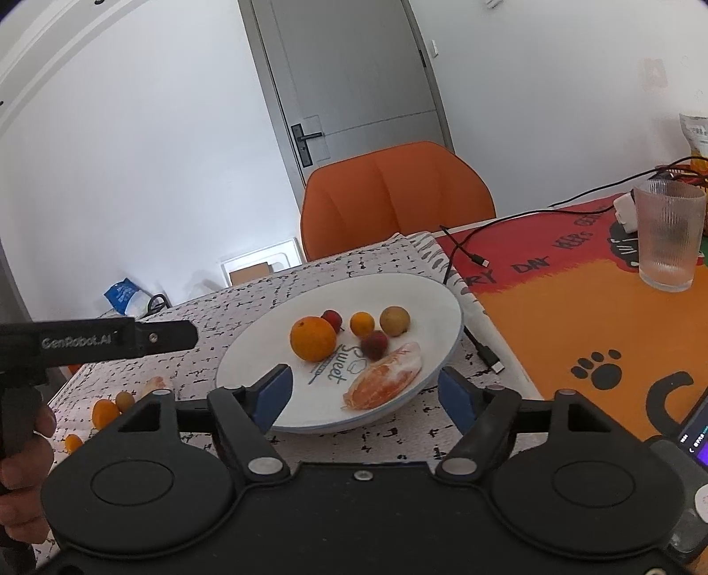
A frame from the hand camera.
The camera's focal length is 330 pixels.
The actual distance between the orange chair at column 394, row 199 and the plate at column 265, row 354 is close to 622 millimeters.
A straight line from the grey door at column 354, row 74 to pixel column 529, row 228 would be 1444 millimeters long.
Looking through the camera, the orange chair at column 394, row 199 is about 818 millimeters away.
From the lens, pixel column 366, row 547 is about 38 millimeters away.
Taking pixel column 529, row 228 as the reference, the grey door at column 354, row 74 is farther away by 973 millimeters.
